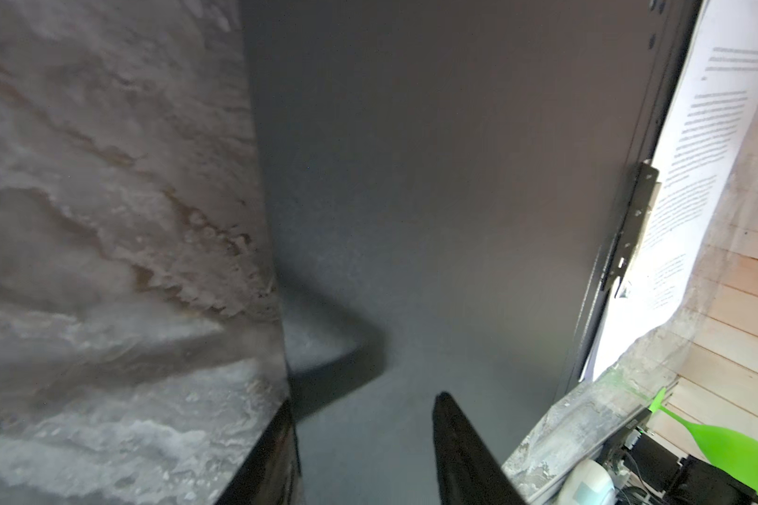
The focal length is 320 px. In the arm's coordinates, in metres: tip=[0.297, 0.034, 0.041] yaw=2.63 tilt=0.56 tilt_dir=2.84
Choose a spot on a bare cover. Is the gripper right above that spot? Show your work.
Bare cover: at (438, 137)
Spot straight below the gripper: (329, 361)
Offset right in the picture ≈ 0.033 m
Offset up in the picture ≈ 0.072 m
Picture right, in the arm's axes = (cos(yaw), sin(yaw)) = (cos(2.63), sin(2.63)) = (-0.872, 0.490)
Picture up, in the arm's axes = (-sin(yaw), cos(yaw)) = (-0.490, -0.872)
Move = offset right * picture right + offset up * picture up = 0.033 * (-0.872, 0.490) + 0.072 * (-0.490, -0.872) = (-0.064, -0.047) m
Goal = tip + move = (0.297, 0.034) + (-0.064, -0.047) = (0.233, -0.013) m
Distance to move = sqrt((-0.064)^2 + (-0.047)^2) = 0.079 m
Lined up (within 0.02 m)? 0.079 >= 0.02, so no
